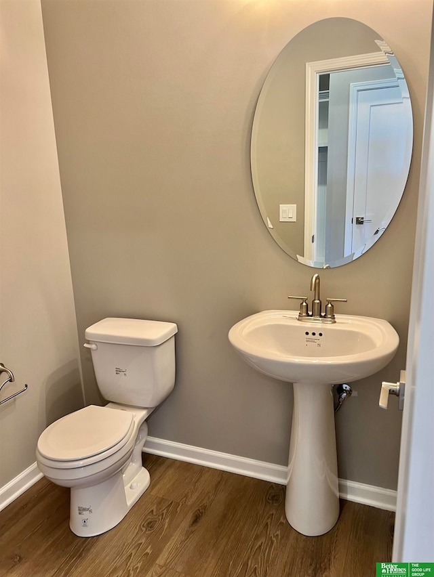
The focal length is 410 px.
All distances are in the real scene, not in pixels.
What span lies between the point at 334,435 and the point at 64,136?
6.27 ft

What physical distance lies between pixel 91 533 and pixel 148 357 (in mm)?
754

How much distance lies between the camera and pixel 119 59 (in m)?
1.89

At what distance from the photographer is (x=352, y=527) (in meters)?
1.70

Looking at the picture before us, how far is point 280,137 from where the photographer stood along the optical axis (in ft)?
5.53

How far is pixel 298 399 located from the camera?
1.63 metres

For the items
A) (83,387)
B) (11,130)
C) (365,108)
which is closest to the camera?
(365,108)

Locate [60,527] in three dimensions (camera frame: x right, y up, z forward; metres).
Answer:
(-0.67, -1.03, 1.77)

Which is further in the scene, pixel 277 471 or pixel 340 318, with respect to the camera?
pixel 277 471

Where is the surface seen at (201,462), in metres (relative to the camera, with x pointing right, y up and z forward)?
(-0.08, -0.91, 2.14)

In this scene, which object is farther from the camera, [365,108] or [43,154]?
[43,154]

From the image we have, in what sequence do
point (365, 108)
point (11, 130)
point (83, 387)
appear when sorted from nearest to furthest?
point (365, 108) → point (11, 130) → point (83, 387)

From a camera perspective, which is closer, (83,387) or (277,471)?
(277,471)

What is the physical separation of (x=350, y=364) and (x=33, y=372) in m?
1.54

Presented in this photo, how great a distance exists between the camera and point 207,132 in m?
1.79

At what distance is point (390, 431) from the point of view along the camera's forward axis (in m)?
1.73

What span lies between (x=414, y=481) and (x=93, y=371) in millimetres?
2058

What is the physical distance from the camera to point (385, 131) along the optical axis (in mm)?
1518

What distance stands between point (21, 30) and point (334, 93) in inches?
57.2

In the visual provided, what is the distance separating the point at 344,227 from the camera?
1.65 meters

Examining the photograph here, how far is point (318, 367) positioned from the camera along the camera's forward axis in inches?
51.7

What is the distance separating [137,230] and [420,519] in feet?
5.74

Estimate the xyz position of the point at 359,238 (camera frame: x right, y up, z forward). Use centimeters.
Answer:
(56, 20, 163)
